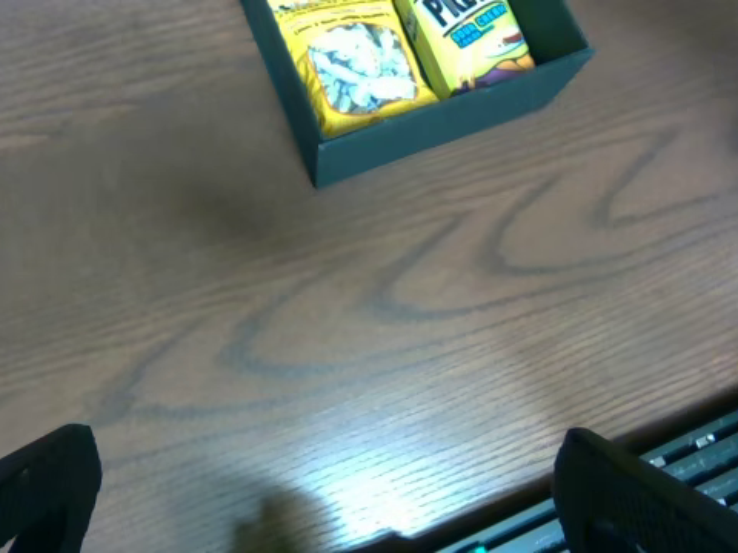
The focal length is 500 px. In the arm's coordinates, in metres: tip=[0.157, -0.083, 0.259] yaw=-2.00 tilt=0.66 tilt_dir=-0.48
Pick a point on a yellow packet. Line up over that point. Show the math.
Yellow packet: at (343, 33)
Where the gripper would land: (306, 399)
Error right in the picture ≈ 0.023 m
Error up in the picture ≈ 0.269 m
Picture right, in the arm's axes = (cos(yaw), sin(yaw)) = (cos(-2.00), sin(-2.00)) = (-0.416, -0.909)
Picture up, in the arm's axes = (-sin(yaw), cos(yaw)) = (0.909, -0.416)
Move = error right × picture right + error up × picture up = 0.023 × (-0.416, -0.909) + 0.269 × (0.909, -0.416) = (0.235, -0.133) m
Goal = tip + move = (0.157, -0.083) + (0.235, -0.133) = (0.392, -0.216) m
Length of the move = √(0.235² + (-0.133)²) = 0.270 m
Lined up already (within 0.02 m)? 0.270 ≥ 0.02, so no
